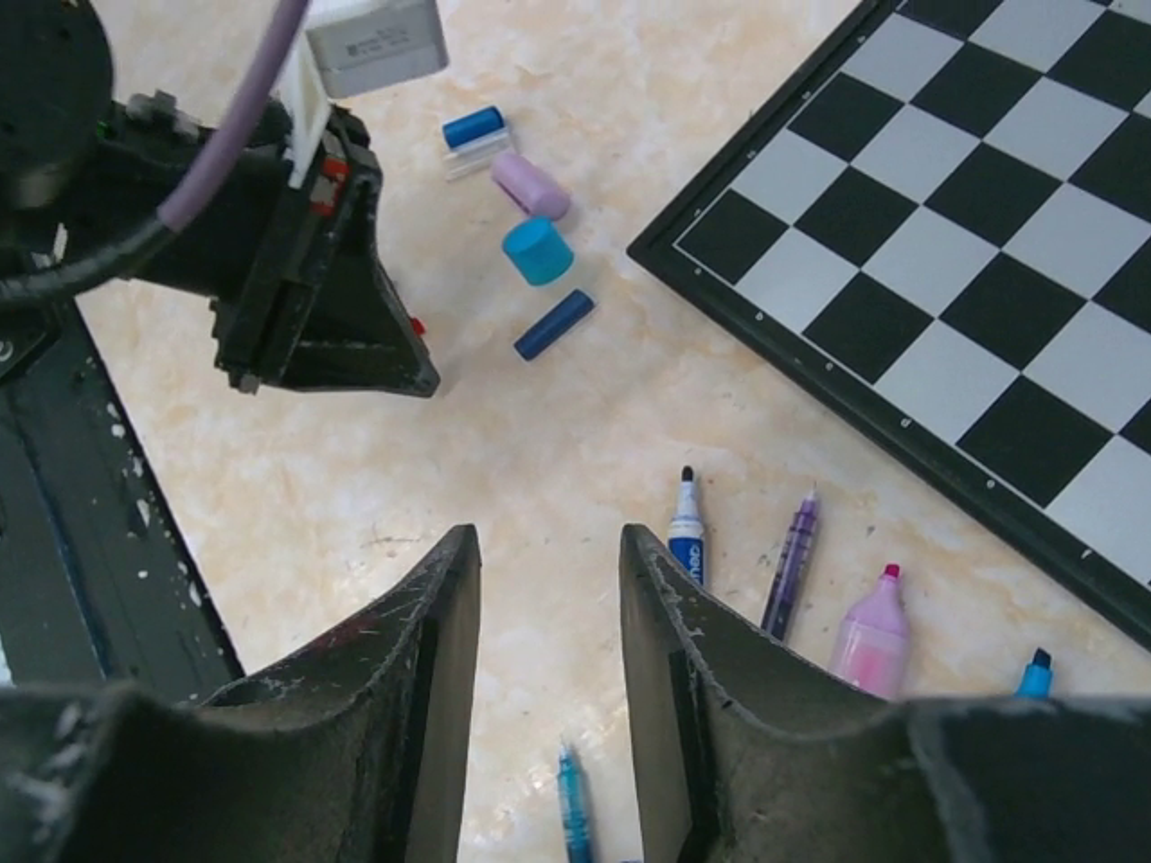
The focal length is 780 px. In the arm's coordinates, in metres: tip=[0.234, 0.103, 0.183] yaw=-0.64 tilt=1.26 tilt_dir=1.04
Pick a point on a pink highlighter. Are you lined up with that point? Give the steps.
Pink highlighter: at (871, 651)
Where the gripper would land if lowered vertically: (696, 637)
Gap right in the image ≈ 0.060 m
Gap up in the image ≈ -0.007 m
Image right, in the arm's axes = (cos(yaw), sin(yaw)) = (cos(-0.64), sin(-0.64)) = (0.802, -0.597)
Image up, in the arm's axes = (-sin(yaw), cos(yaw)) = (0.597, 0.802)
Move = gap right × image right + gap up × image up = 0.060 × (0.802, -0.597) + (-0.007) × (0.597, 0.802) = (0.044, -0.041) m
Goal = tip + move = (0.234, 0.103) + (0.044, -0.041) = (0.278, 0.062) m
Distance to move = √(0.044² + (-0.041)²) = 0.060 m
Lined up (within 0.02 m)? 0.060 ≥ 0.02, so no
